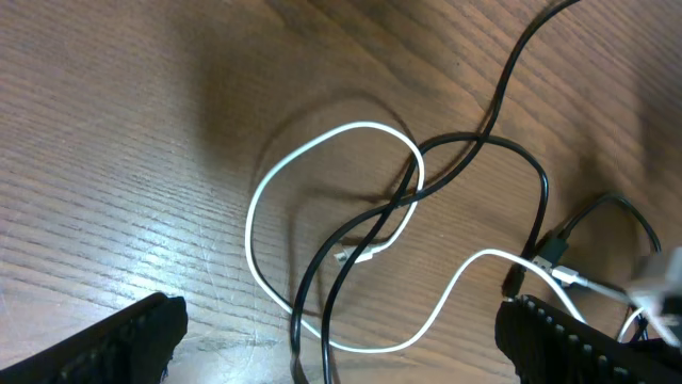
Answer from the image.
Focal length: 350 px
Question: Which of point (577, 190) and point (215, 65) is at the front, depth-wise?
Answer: point (215, 65)

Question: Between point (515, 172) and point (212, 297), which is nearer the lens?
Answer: point (212, 297)

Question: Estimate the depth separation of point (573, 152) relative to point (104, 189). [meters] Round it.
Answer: 0.09

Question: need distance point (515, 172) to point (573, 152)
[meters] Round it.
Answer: 0.06

